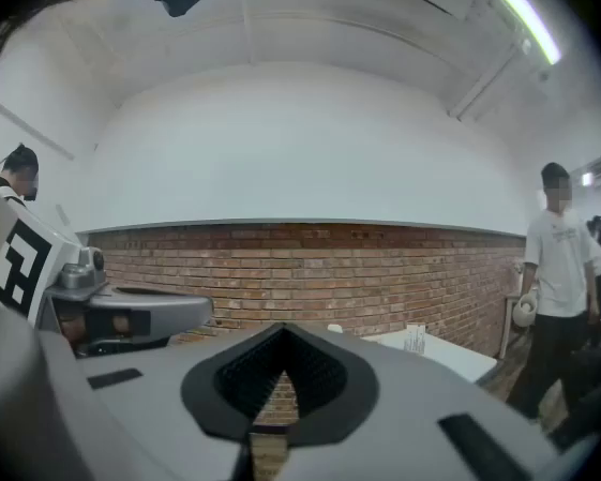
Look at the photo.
less depth (the point at column 194, row 364 vs the point at column 302, row 128)	The point at column 194, row 364.
the point at column 220, row 227 distance from lens	0.908m.
Euclidean distance the point at column 302, row 128 to the point at column 220, row 227	0.813m.
camera range to the point at column 192, row 111	0.876m.
the point at column 369, row 219 z-depth	0.844m.
